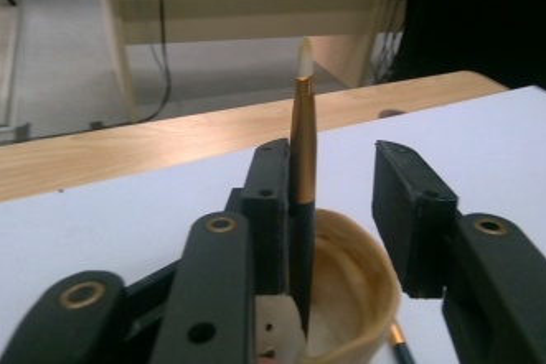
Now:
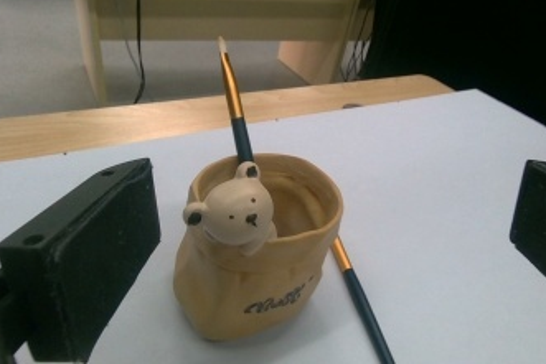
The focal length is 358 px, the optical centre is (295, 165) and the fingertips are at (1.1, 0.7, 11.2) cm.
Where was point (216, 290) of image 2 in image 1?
out of view
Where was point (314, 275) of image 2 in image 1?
out of view
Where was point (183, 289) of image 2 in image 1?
out of view
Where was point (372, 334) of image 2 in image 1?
out of view
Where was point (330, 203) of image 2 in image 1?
[379, 279]
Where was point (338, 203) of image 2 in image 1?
[391, 282]
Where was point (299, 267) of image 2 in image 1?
out of view
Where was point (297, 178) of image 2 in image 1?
[333, 238]
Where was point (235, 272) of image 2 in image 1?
out of view
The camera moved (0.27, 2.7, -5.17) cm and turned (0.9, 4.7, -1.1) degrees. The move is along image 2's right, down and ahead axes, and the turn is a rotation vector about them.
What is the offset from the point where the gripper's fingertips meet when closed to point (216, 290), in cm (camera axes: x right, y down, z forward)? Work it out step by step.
Match in image 1: out of view, so can't triangulate
Depth by eye ~ 16.6 cm
Right of the camera = (x - centre x) * depth / focal length = (216 - 295) * 16.6 / 358 = -3.7 cm
Down from the camera = (y - centre y) * depth / focal length = (290 - 165) * 16.6 / 358 = 5.8 cm
From the fingertips = (right, down, depth) - fingertips = (-3.7, 5.8, 16.6) - (1.1, 0.7, 11.2) = (-4.8, 5.1, 5.4) cm
Would the fingertips close on that exact spot? no
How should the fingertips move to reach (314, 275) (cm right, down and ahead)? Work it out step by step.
Match in image 1: out of view, so can't triangulate
Depth by eye ~ 19.1 cm
Right of the camera = (x - centre x) * depth / focal length = (314 - 295) * 19.1 / 358 = 1.0 cm
Down from the camera = (y - centre y) * depth / focal length = (275 - 165) * 19.1 / 358 = 5.9 cm
From the fingertips = (right, down, depth) - fingertips = (1.0, 5.9, 19.1) - (1.1, 0.7, 11.2) = (-0.1, 5.2, 7.9) cm
Would the fingertips close on that exact spot? no
